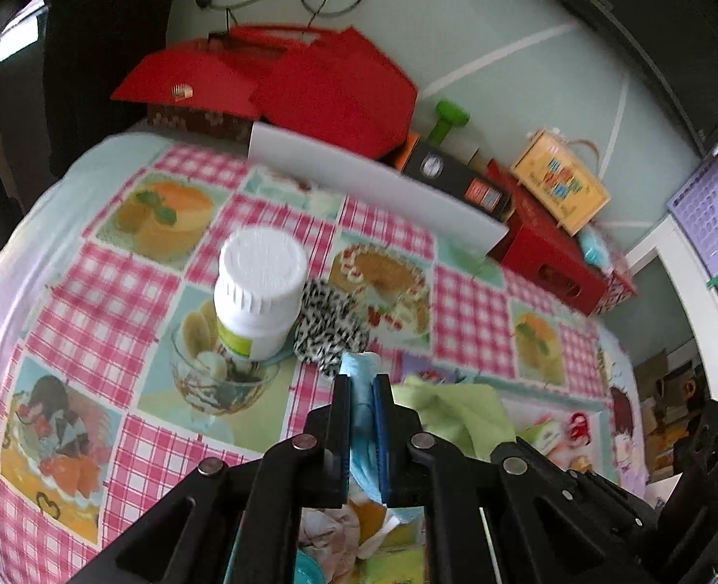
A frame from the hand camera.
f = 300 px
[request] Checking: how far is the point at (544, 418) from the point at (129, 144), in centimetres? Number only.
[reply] 62.3
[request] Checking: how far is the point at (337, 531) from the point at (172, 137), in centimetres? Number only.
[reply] 61.3
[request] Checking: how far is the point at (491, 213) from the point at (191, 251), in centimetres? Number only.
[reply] 39.3
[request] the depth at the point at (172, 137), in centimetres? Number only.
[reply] 42.2
